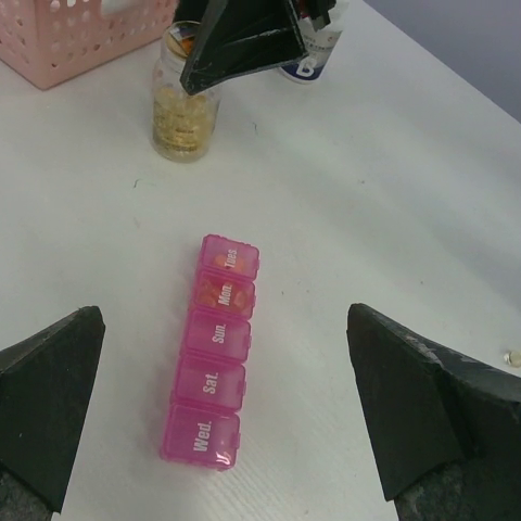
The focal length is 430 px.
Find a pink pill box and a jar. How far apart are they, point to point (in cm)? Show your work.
Pink pill box: at (203, 423), depth: about 22.0 cm
Jar: at (183, 116), depth: about 30.9 cm
Offset across the image: about 19.1 cm
Depth offset = 30.9 - 22.0 = 8.9 cm
Total distance = sqrt(offset across the image^2 + depth offset^2) = sqrt(19.1^2 + 8.9^2) = 21.1 cm
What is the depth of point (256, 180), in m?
0.358
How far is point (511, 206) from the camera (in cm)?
44.6
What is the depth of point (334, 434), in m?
0.261
